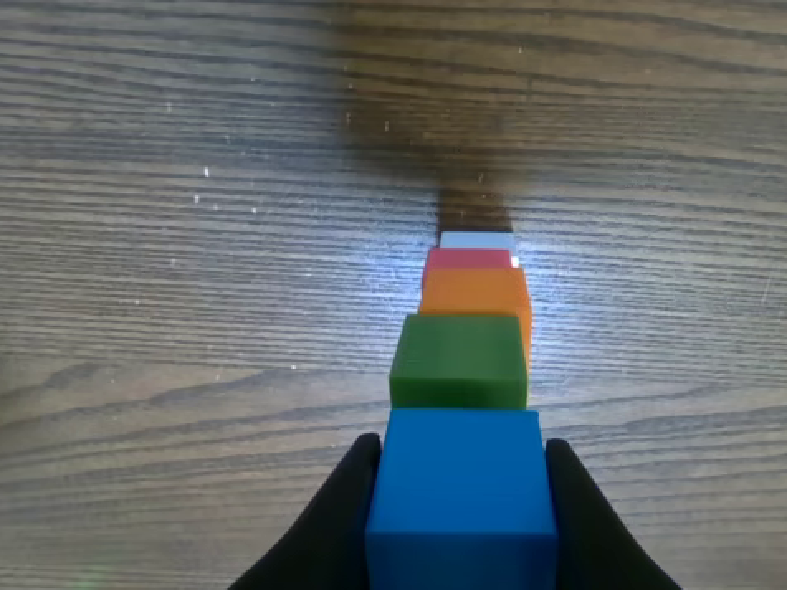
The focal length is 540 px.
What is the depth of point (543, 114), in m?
0.179
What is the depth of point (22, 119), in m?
0.184
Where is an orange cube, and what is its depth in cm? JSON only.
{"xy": [483, 291], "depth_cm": 13.0}
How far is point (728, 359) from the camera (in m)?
0.214
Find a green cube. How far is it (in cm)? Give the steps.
Position in the image: (460, 354)
Edge pixels: (394, 361), (524, 361)
Size in pixels = 524 - 394 = 130 px
True size ~ 2.5 cm
Distance from the camera = focal length * true size / size in pixels = 540 * 2.5 / 130 = 10.4 cm
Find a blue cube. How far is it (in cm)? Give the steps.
Position in the image: (460, 519)
Edge pixels: (372, 501), (551, 501)
Size in pixels = 551 - 372 = 179 px
True size ~ 2.5 cm
Distance from the camera = focal length * true size / size in pixels = 540 * 2.5 / 179 = 7.5 cm
